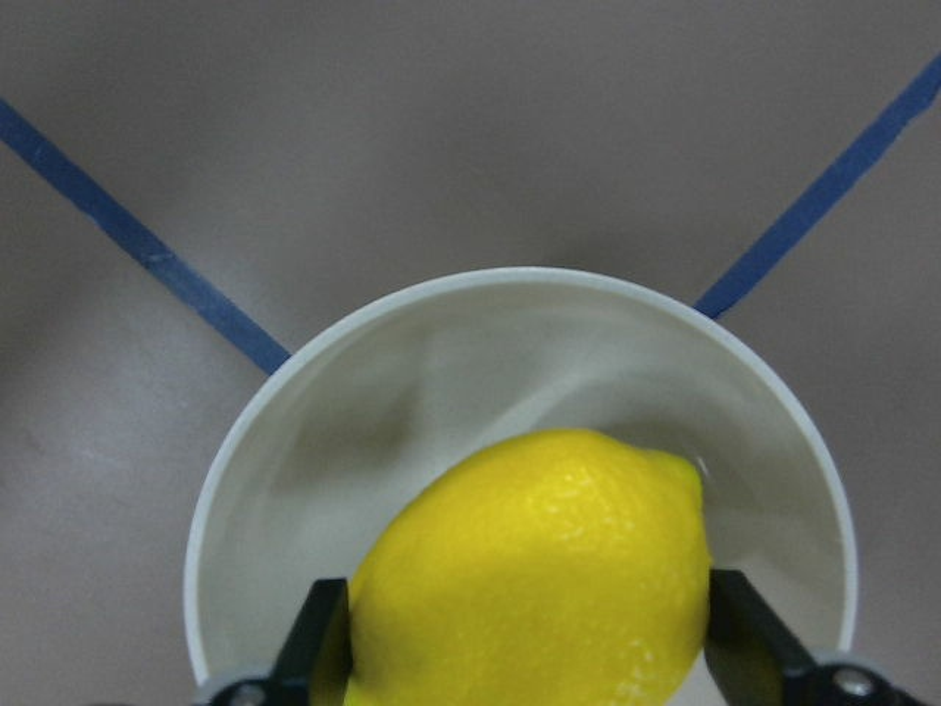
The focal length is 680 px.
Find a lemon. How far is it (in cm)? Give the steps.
Position in the image: (540, 580)
Endpoints: (359, 567), (707, 567)
Size in the image = 707 - 359 = 348 px
Physical size ≈ 7.8 cm
Distance = focal length · physical size / size in the image = 680 · 7.8 / 348 = 15.2 cm
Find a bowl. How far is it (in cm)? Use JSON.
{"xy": [465, 361], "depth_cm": 20.2}
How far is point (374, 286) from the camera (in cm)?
21.5
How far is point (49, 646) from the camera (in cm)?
22.6
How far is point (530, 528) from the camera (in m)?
0.15
